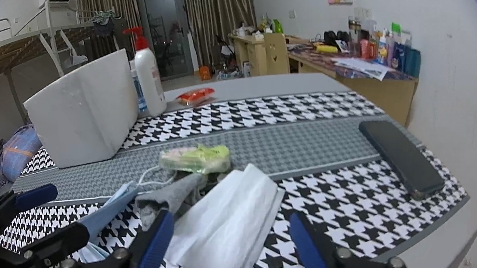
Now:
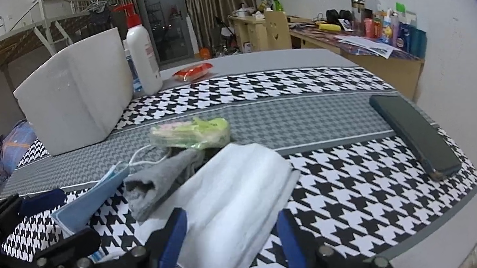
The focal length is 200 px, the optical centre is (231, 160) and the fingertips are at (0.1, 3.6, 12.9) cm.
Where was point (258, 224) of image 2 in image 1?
[254, 238]
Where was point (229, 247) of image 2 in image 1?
[231, 257]
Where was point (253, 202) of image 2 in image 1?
[249, 220]
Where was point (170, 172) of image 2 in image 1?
[180, 193]
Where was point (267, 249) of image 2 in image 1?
[261, 259]
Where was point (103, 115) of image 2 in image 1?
[112, 134]
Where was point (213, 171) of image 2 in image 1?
[217, 194]
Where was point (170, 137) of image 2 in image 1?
[178, 162]
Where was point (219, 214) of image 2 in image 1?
[220, 228]
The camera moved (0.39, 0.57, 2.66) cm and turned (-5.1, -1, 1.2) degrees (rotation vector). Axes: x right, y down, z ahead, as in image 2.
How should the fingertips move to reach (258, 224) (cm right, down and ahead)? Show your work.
Match in image 1: (254, 238)
Lens distortion: small
With the camera's turn undone = (254, 238) rotated by (5.1, 1, -1.2) degrees = (258, 218)
Parallax in y = 218 - 224 = -6 px, too small to triangulate
Depth ~ 12.6 cm
Right of the camera ~ 1.7 cm
Down from the camera ~ 4.2 cm
From the fingertips = (right, down, depth) - fingertips = (1.7, 4.2, 12.6) - (0.1, 3.6, 12.9) = (1.6, 0.6, -0.3) cm
Between the fingers? yes
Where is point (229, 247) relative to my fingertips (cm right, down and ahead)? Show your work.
Match in image 1: (231, 257)
Lens distortion: too large to triangulate
Depth ~ 11.2 cm
Right of the camera ~ -0.2 cm
Down from the camera ~ 5.2 cm
From the fingertips = (right, down, depth) - fingertips = (-0.2, 5.2, 11.2) - (0.1, 3.6, 12.9) = (-0.3, 1.6, -1.7) cm
Between the fingers? maybe
